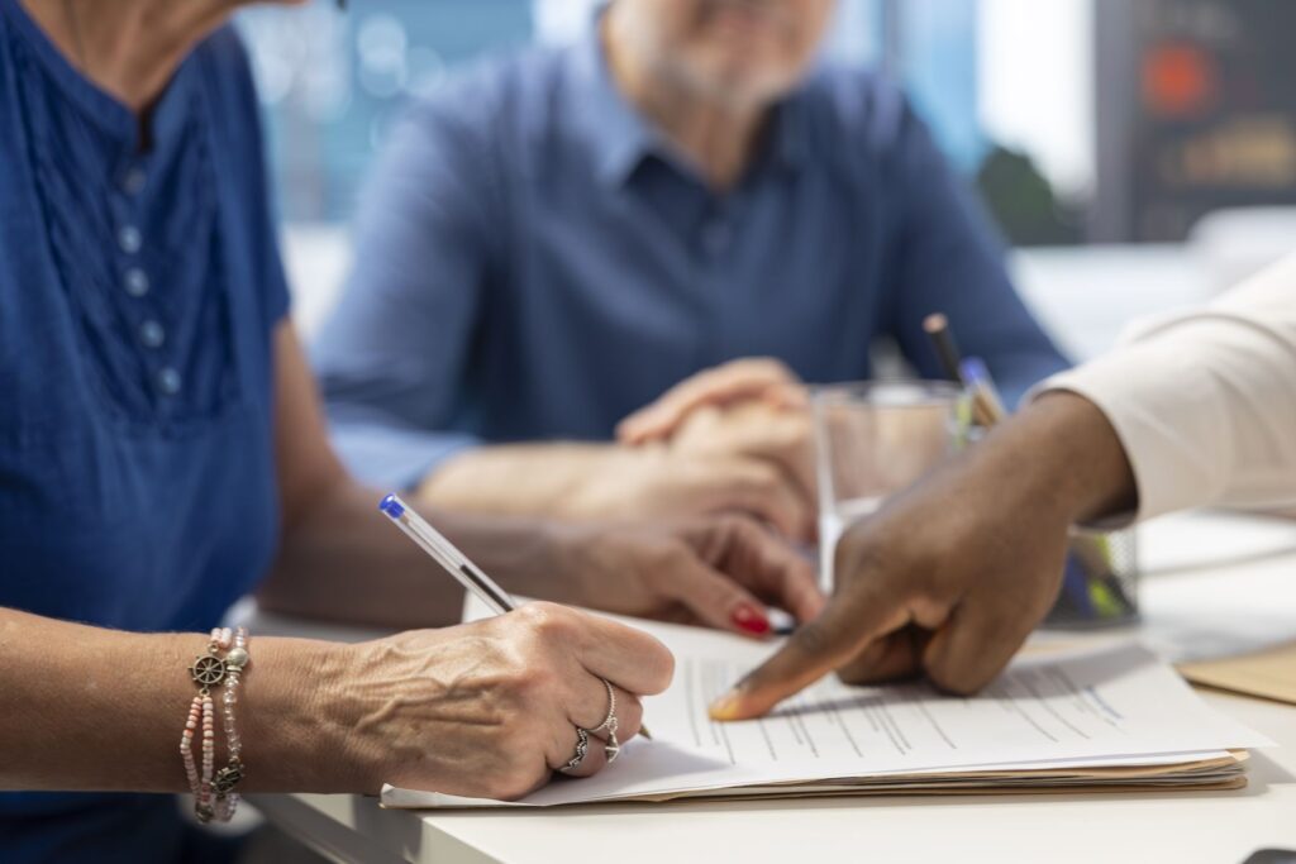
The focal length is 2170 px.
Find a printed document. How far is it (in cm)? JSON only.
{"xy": [909, 730], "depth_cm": 70.5}
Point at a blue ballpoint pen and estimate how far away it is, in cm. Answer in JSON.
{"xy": [453, 559], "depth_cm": 69.2}
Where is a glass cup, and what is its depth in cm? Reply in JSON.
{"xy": [877, 445], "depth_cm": 88.1}
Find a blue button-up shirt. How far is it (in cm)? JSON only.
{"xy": [641, 261], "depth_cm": 134.2}
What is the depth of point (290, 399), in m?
1.008
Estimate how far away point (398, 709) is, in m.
0.665
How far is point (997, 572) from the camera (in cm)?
73.3
